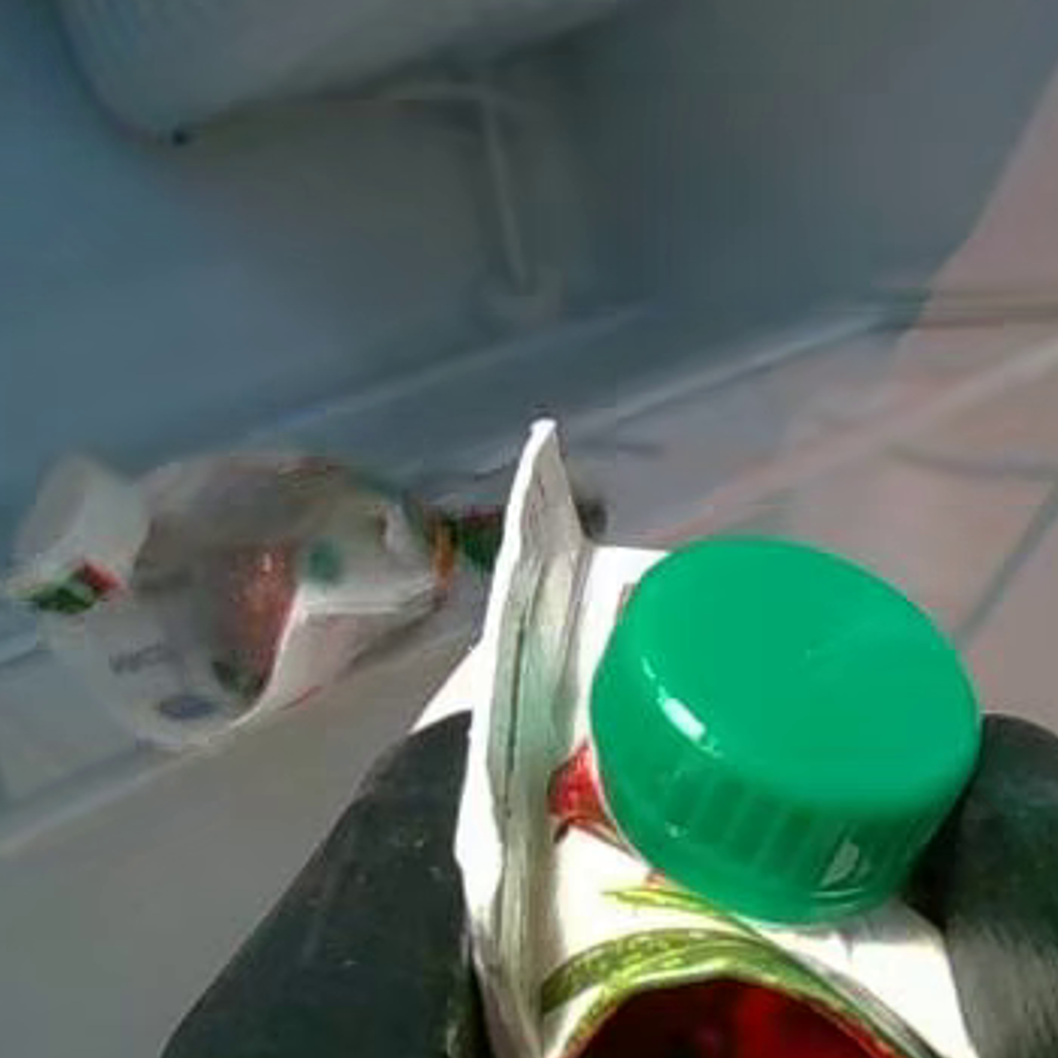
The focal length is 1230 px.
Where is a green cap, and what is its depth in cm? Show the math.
Pixel: (781, 708)
Endpoints: (609, 646), (944, 813)
Apparent span = sqrt((944 - 609)^2 + (813 - 646)^2) = 374 px
Real span: about 2.4 cm
Distance from the camera = focal length * real span / apparent span = 1230 * 2.4 / 374 = 7.9 cm
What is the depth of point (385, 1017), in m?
0.063
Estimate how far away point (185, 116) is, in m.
0.364
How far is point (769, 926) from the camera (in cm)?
8.0
